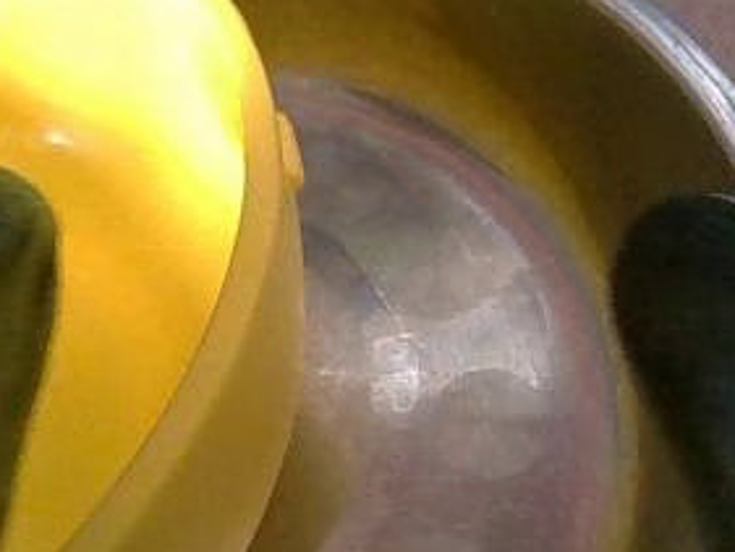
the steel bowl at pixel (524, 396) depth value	14.8cm
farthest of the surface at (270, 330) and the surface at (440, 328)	the surface at (440, 328)
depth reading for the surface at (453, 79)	16.3cm
